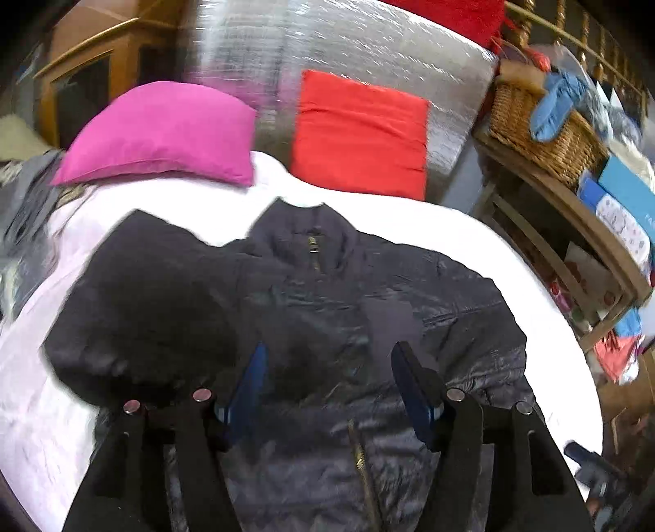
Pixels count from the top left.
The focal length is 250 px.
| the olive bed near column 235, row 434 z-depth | No olive bed in this image |
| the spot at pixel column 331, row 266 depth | 13.7 inches |
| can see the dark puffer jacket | Yes |
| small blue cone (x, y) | No small blue cone in view |
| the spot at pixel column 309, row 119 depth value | 22.8 inches |
